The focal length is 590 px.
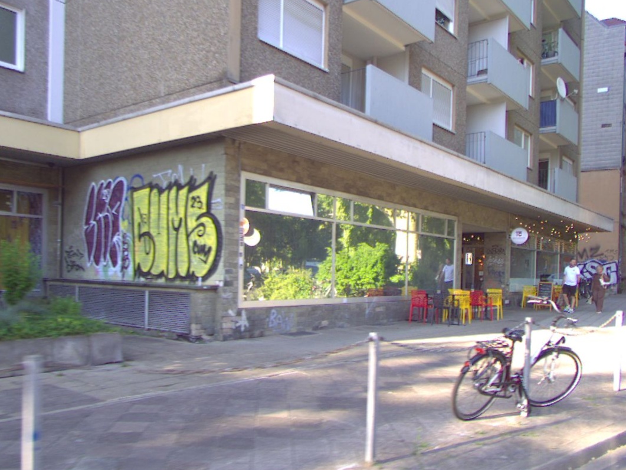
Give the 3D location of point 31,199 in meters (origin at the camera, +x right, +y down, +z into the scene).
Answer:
(-6.68, -0.81, 13.50)

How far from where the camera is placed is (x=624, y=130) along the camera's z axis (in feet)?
137

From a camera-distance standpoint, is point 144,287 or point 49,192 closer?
point 144,287

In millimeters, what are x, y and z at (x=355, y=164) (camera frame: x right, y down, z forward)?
(922, -1496, 13296)

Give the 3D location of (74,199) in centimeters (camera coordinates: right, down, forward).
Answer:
(-550, -79, 1319)

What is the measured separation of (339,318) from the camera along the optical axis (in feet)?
43.0

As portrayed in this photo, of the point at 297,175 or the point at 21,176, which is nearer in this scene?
the point at 297,175

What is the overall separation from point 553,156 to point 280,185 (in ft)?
66.2

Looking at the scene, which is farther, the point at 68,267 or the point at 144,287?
the point at 68,267

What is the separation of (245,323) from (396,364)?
3329 millimetres

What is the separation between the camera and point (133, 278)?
11.6m

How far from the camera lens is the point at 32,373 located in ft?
21.6

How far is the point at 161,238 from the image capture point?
444 inches

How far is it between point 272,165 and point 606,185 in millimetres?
37233

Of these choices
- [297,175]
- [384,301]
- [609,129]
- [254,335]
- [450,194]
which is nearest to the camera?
[254,335]

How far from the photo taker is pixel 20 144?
1137cm

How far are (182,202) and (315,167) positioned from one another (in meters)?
3.06

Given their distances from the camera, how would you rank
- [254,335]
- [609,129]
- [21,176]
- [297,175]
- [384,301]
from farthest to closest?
[609,129], [384,301], [21,176], [297,175], [254,335]

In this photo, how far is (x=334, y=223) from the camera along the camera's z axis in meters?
12.9

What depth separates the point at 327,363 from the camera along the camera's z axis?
8099mm

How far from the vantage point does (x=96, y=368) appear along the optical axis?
279 inches

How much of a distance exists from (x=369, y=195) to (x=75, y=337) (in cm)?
854

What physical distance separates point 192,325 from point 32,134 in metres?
5.24
